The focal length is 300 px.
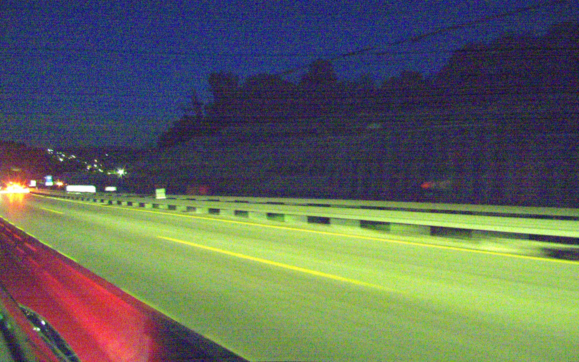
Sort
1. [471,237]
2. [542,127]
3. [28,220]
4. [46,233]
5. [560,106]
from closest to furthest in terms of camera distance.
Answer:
1. [471,237]
2. [46,233]
3. [28,220]
4. [542,127]
5. [560,106]

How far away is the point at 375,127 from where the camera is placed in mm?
67127

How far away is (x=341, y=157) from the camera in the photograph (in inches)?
2359

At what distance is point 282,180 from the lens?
227 feet

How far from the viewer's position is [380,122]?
72.2m

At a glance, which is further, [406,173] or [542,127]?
[406,173]

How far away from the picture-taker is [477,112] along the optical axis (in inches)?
2340

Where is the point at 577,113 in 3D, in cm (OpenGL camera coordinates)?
(4524, 998, -4663)

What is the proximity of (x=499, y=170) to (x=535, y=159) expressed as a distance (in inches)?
162

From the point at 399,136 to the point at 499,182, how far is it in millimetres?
16481

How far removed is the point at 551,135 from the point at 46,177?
2729 inches

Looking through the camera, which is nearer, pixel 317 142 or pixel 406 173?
pixel 406 173

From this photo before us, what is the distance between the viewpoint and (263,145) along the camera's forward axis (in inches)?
3076

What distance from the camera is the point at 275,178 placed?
232 ft

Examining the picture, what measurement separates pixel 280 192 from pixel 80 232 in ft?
195

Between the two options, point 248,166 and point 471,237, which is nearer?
point 471,237

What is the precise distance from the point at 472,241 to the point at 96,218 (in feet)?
48.2

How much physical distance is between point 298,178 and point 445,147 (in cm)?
2947

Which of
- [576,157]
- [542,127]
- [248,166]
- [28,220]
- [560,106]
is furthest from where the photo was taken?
[248,166]

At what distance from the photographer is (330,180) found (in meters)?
61.1

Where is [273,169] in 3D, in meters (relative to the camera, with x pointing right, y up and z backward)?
(-2.69, 2.52, -71.51)

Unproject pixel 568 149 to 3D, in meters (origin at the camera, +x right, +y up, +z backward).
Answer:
(36.46, 3.82, -38.66)

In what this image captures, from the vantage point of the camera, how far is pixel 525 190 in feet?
132
